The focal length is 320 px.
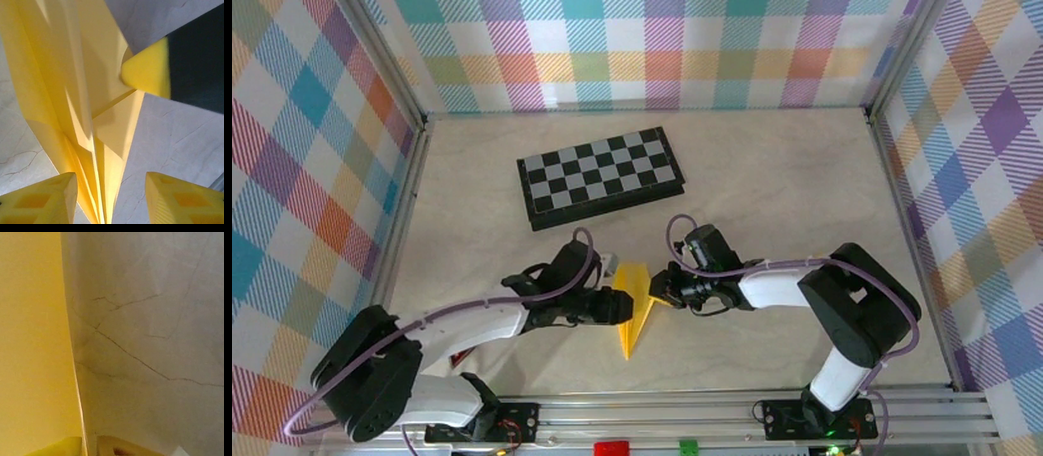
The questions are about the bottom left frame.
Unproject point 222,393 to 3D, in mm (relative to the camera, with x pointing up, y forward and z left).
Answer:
(-12, 80, -27)

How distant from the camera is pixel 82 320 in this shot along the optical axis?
0.112m

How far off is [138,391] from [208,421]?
24 millimetres

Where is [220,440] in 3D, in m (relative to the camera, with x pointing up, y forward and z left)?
(-0.025, 0.085, -0.028)

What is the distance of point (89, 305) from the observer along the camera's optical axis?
0.350ft

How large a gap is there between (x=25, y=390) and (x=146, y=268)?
0.062m

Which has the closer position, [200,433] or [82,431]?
[200,433]

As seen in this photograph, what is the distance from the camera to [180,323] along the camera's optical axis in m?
0.083

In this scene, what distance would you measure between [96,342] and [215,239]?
0.053 m

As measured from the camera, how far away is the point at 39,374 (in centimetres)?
11.3

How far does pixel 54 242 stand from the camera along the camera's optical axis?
102mm

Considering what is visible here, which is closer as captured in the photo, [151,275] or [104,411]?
[151,275]

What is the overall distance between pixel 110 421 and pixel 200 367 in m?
0.047

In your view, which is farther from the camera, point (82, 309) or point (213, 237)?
point (82, 309)

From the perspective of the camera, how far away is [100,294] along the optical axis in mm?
101

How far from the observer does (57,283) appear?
0.106 metres

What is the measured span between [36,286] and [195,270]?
0.172ft

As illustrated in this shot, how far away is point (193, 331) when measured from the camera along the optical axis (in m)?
0.081

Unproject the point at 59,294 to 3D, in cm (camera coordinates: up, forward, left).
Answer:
(1.7, 10.7, 1.8)

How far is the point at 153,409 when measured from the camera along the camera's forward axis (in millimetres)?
100

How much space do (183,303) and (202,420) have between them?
0.105 feet
